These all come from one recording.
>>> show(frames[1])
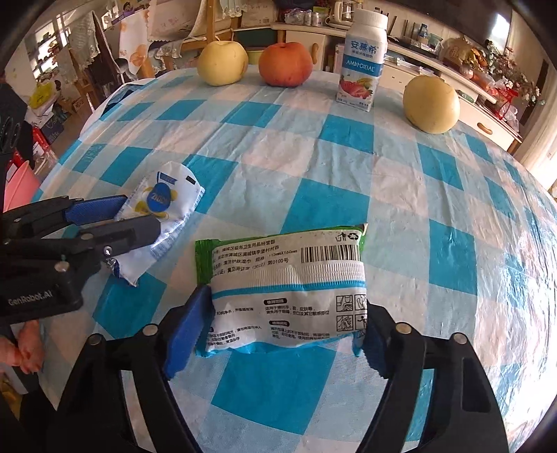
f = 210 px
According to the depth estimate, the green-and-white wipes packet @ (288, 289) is 9.3 cm from the camera.
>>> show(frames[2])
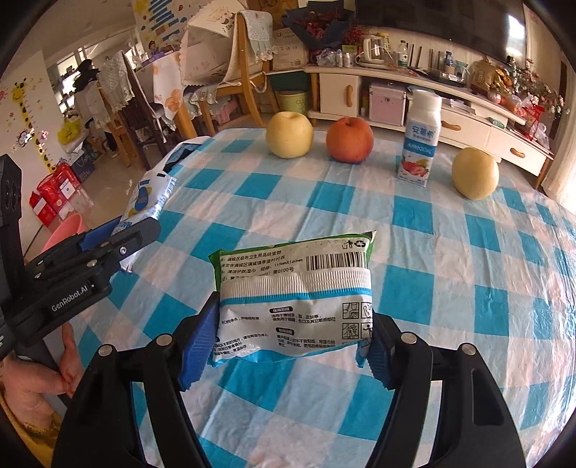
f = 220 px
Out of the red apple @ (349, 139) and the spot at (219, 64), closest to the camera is the red apple @ (349, 139).
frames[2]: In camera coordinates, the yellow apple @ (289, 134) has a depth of 31.3 cm.
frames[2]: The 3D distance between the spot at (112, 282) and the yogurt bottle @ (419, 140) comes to 46.9 cm.
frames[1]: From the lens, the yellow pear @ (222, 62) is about 22.7 cm away.
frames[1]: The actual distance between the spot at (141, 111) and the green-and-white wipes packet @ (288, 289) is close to 35.1 cm.
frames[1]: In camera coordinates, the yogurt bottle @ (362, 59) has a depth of 17.1 cm.
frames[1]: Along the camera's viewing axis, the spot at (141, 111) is 25.2 cm out.
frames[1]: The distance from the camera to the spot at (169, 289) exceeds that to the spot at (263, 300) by 2.7 cm.
